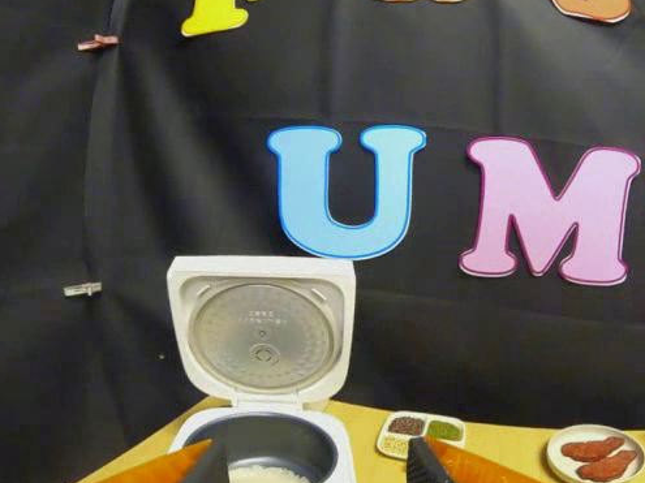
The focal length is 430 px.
Judging by eye, pixel (34, 361) is 31.2 in from the camera.
Judging by eye, pixel (497, 328) is 29.6 in from the camera.
Judging by eye, pixel (459, 203) is 29.8 in from the camera.
